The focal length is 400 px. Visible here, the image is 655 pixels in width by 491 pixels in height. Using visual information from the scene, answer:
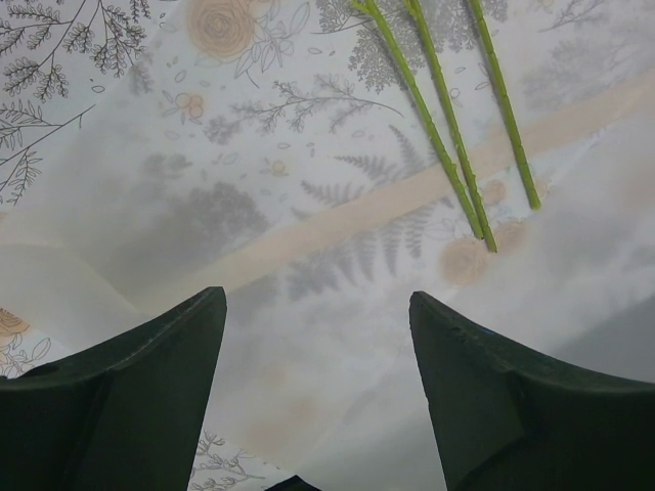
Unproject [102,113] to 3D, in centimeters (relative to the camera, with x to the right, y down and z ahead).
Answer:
(-13.4, -8.4, 24.6)

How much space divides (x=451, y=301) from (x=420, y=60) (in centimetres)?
18.0

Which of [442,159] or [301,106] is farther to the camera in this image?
[442,159]

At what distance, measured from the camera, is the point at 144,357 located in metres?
0.083

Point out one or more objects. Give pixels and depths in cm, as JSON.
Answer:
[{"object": "cream ribbon", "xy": [359, 210], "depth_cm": 28.7}]

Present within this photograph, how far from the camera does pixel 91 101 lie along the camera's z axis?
24.3 centimetres

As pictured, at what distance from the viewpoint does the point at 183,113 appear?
25.3cm

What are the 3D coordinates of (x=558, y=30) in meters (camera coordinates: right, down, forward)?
(0.164, -0.151, 0.273)

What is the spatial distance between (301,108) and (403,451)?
30.1 centimetres

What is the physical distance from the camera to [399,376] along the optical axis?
33.3 cm

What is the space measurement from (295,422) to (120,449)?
0.279m

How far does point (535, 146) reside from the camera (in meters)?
0.294

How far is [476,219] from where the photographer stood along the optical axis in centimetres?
30.2

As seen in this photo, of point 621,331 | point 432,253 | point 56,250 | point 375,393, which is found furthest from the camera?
point 621,331

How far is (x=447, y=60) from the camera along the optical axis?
267 mm

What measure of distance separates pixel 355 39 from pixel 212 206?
14.3cm

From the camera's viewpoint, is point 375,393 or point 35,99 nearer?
point 35,99

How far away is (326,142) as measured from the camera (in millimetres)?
271
